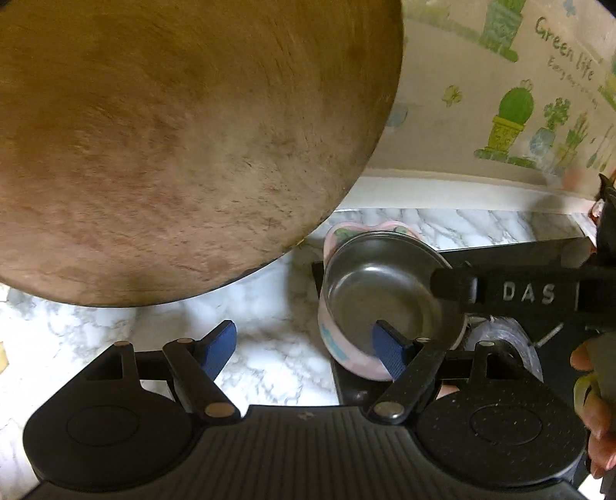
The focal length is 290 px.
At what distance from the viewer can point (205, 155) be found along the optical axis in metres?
0.154

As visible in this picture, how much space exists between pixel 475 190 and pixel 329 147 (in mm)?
347

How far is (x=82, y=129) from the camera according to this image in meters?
0.108

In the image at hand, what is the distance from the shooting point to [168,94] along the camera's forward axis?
115 millimetres

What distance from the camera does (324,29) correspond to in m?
0.108

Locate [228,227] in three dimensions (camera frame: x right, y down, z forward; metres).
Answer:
(-0.058, -0.021, 0.213)

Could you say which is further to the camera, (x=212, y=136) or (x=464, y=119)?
(x=464, y=119)

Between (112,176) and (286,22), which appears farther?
(112,176)

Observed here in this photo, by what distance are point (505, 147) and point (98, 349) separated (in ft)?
1.973

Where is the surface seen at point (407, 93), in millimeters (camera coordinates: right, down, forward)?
(116, -183, 272)

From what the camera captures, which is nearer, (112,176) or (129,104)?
(129,104)

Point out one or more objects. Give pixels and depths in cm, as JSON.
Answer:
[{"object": "round wooden board", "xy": [173, 146], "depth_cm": 14.2}, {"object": "marble counter", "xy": [270, 346], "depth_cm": 26.3}]

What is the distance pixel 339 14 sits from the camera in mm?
102

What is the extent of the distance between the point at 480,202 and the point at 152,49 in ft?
1.635

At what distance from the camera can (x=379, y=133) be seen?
17.5 cm

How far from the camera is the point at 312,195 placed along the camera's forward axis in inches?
8.24

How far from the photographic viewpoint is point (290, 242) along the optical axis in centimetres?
25.0

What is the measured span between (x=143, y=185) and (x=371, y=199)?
0.982 feet
